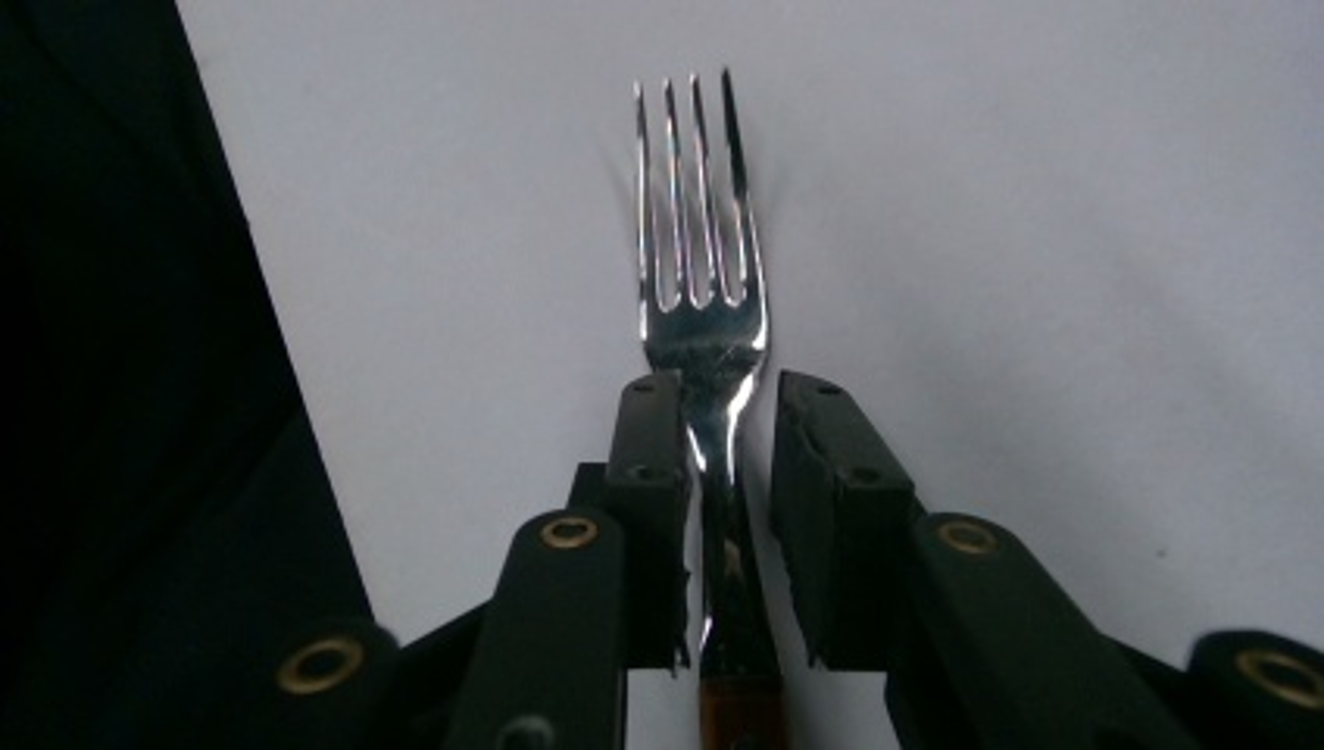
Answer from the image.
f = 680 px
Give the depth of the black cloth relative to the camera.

~21.4 cm

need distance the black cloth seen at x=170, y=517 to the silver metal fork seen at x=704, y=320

~19.3 cm

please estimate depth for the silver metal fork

~12.8 cm

